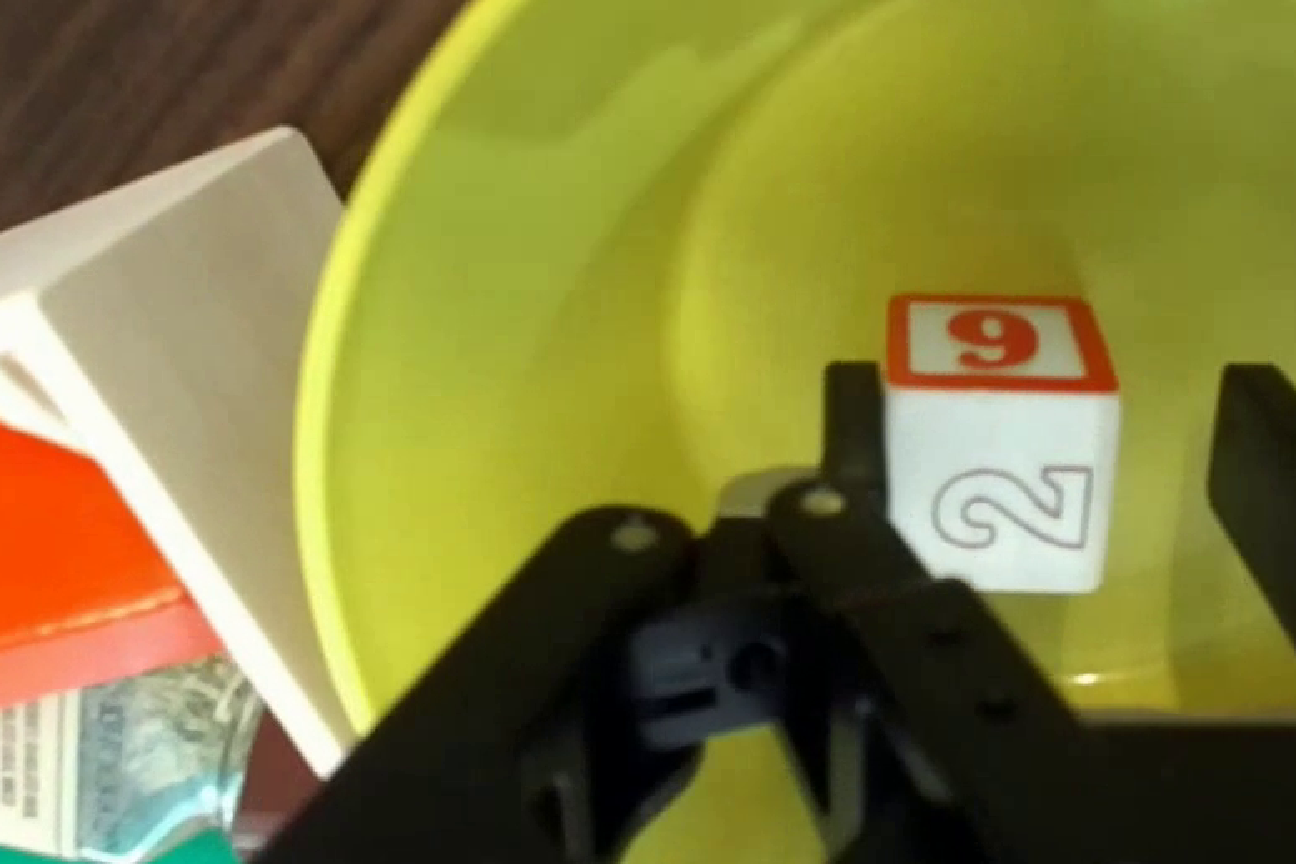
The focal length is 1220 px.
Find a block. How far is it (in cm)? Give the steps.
Pixel: (1003, 380)
Edges: (996, 591), (1004, 297)
Span in pixels = √((1004 − 996)² + (591 − 297)²) = 294 px
Physical span ≈ 4.1 cm
Distance from the camera = focal length × physical span ÷ span in pixels = 1220 × 4.1 ÷ 294 = 17.0 cm
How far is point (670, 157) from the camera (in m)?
0.159
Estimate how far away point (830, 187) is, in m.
0.172
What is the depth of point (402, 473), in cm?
13.3
